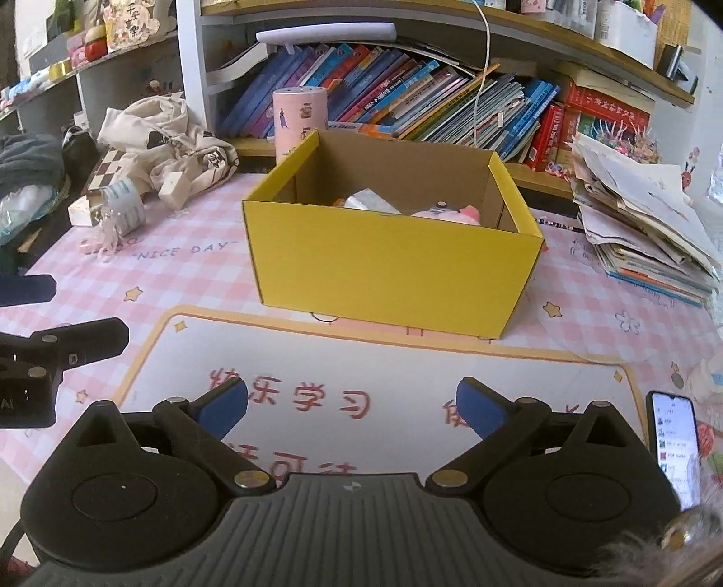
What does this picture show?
A black gripper with blue pads reaches over a desk with a pink checked cover, where an open yellow box sits in front of a row of books, with papers, cloth and a phone around it.
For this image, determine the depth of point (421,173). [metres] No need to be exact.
roughly 0.41 m
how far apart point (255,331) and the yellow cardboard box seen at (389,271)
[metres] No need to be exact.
roughly 0.14 m
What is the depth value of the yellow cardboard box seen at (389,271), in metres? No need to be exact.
roughly 0.27 m
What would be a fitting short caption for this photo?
Robot gripper at a cluttered study desk
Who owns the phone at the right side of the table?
The photo can't tell
